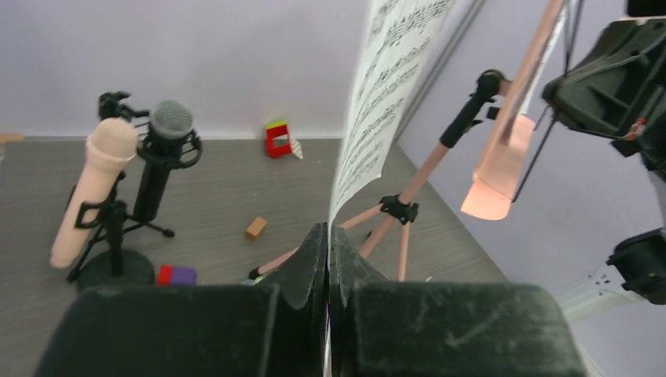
Work out how far the spot at 461,337 is from the spot at 438,342. Give it in mm. Reply in plain English.
The Euclidean distance from the spot at 461,337 to the spot at 438,342 measures 2 millimetres.
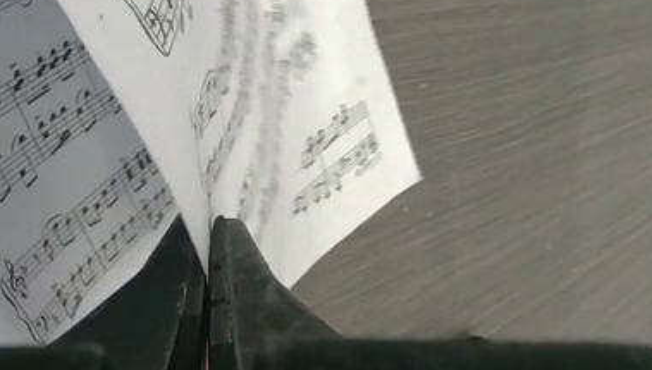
Work out how far the spot at 102,143 is from the spot at 463,217. Give it in mm. Reply in plain English.
The Euclidean distance from the spot at 102,143 to the spot at 463,217 measures 231 millimetres.
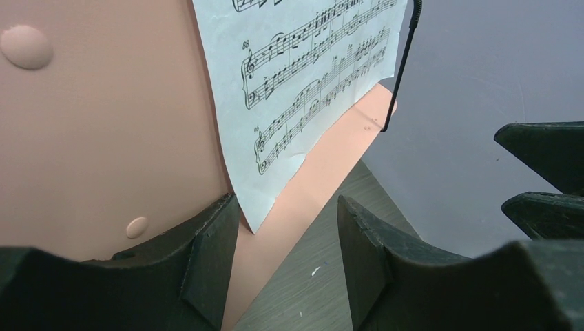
Work out how far the spot at 286,149 is from the spot at 26,143. Give it in mm. Reply in plain English.
The Euclidean distance from the spot at 286,149 to the spot at 26,143 measures 122 millimetres.
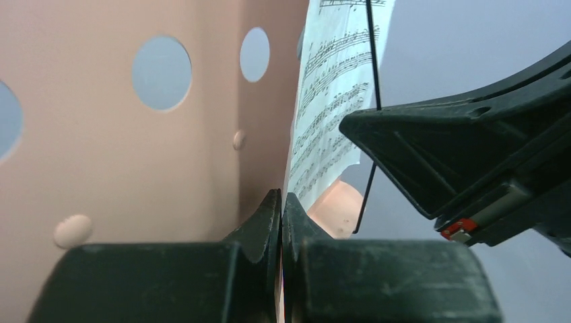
Work out how far the spot at 405,195 is from the spot at 448,215. Give it in mm. Reply in plain English.
The Euclidean distance from the spot at 405,195 to the spot at 448,215 measures 25 millimetres.
